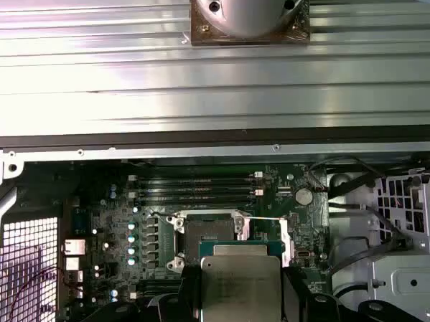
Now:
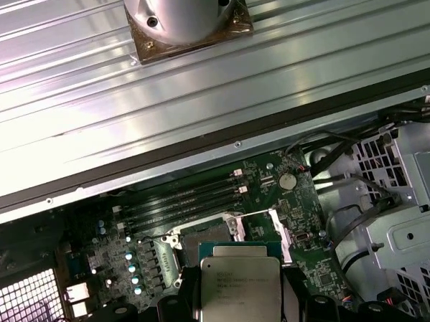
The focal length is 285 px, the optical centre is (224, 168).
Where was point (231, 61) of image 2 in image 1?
[279, 65]
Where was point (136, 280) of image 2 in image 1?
[131, 251]
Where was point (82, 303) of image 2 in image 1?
[76, 258]
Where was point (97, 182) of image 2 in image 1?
[130, 147]
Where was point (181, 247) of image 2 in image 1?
[183, 232]
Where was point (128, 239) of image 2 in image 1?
[135, 209]
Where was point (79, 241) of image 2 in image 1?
[88, 198]
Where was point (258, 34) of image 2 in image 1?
[314, 45]
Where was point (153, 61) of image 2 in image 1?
[204, 45]
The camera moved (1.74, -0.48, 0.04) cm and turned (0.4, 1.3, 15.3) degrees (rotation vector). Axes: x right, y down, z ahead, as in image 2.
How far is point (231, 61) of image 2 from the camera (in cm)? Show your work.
In image 1: (279, 65)
Lens distortion: small
With the camera's turn undone = (279, 65) rotated by (-0.4, -1.3, -15.3) degrees = (244, 58)
Disparity in x = 244 - 231 = 13 px
Pixels from centre = 244 - 224 = 20 px
Depth = (focal length · move right - pixels from centre · move ahead) / disparity = (285 · 1.74 - 20 · 0.04) / 13 = (495.9 - 0.8) / 13 = 495.1 / 13 = 38.1 cm
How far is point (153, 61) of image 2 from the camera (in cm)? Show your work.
In image 1: (204, 45)
Lens distortion: small
With the camera's turn undone = (204, 45) rotated by (-0.4, -1.3, -15.3) degrees = (166, 57)
Disparity in x = 166 - 153 = 13 px
Pixels from centre = 166 - 224 = -58 px
Depth = (focal length · move right - pixels from centre · move ahead) / disparity = (285 · 1.74 - (-58) · 0.04) / 13 = (495.9 - (-2.32)) / 13 = 498.22 / 13 = 38.3 cm
